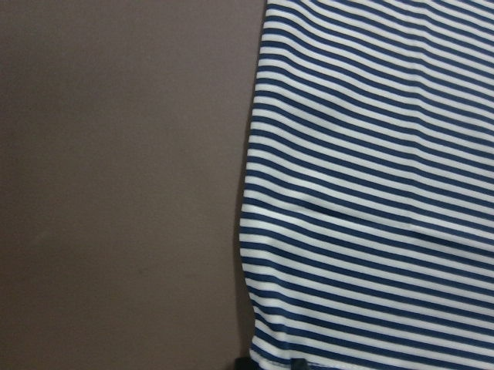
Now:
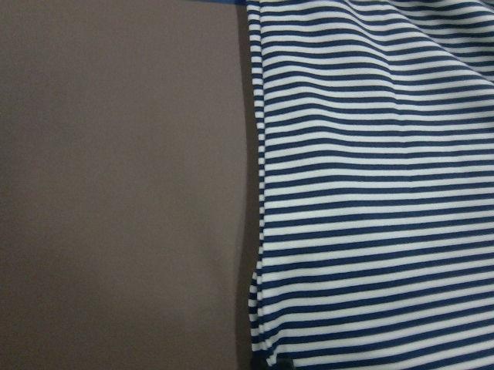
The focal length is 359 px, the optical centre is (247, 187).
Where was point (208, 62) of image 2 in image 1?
out of view
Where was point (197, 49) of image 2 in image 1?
out of view
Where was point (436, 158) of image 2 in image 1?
out of view
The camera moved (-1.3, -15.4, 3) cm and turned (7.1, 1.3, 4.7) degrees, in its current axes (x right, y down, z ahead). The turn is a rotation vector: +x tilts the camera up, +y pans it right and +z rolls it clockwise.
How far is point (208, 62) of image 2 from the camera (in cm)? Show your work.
Match in image 1: out of view, so can't triangulate
Depth by eye ≈ 19.5 cm
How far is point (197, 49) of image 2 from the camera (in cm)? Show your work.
Match in image 1: out of view, so can't triangulate
Depth by eye ≈ 19.6 cm
